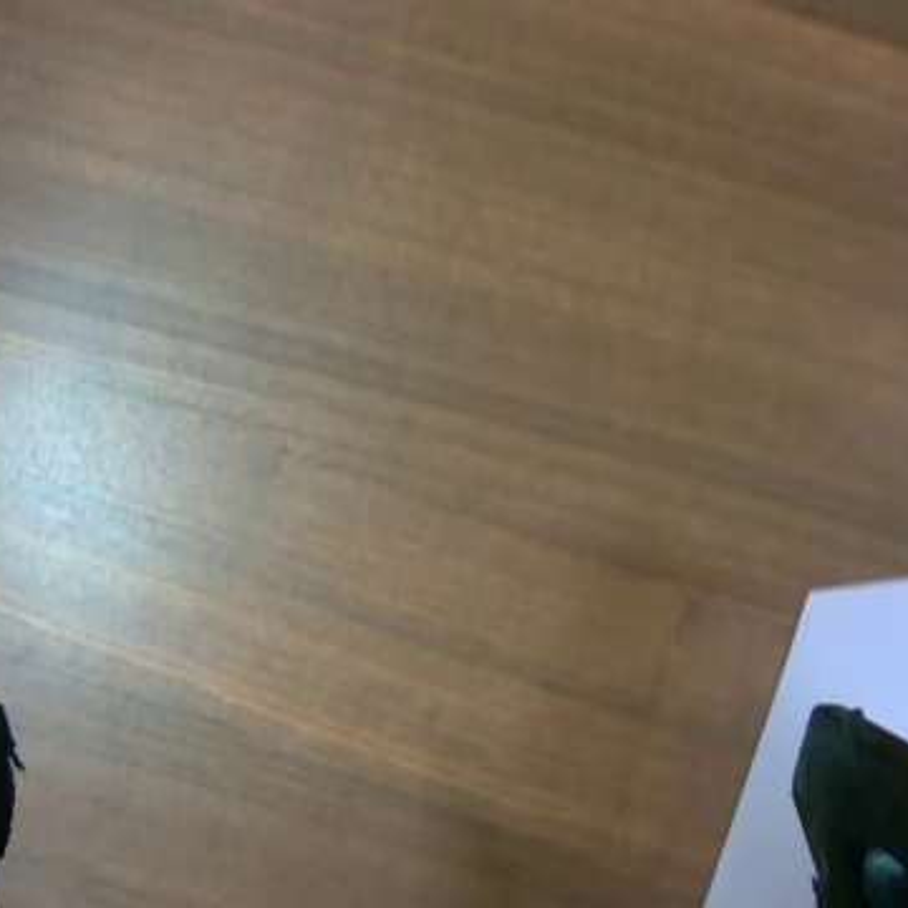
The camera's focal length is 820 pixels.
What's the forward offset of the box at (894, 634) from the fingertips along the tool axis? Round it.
Something like 13 centimetres.

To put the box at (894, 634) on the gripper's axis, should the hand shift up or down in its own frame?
It's down.

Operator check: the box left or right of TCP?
Looks like right.

